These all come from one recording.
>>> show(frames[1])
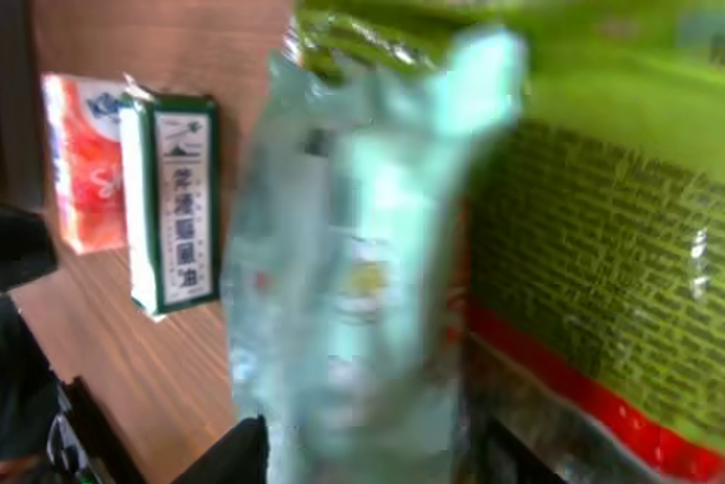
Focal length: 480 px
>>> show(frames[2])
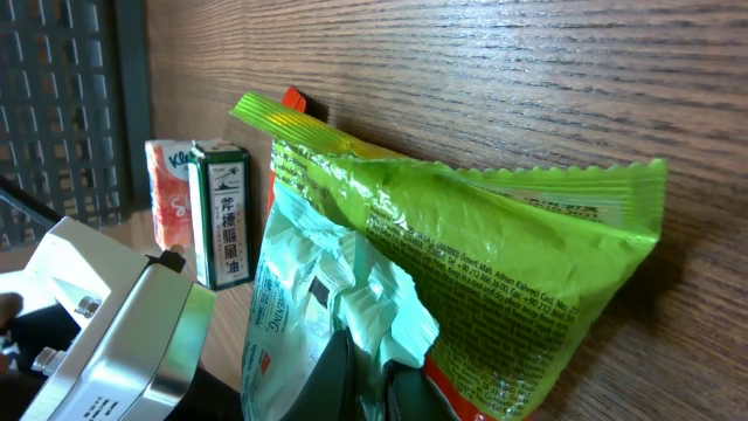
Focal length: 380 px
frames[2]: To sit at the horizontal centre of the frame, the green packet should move left.
